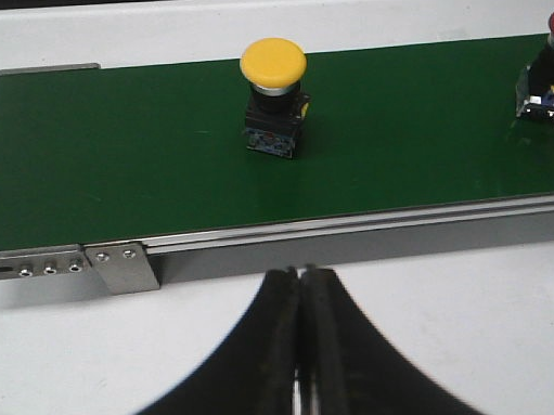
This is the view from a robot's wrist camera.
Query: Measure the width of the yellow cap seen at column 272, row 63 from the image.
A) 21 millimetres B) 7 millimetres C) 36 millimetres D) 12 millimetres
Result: C) 36 millimetres
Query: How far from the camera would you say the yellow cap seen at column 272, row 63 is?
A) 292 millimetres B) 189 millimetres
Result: A) 292 millimetres
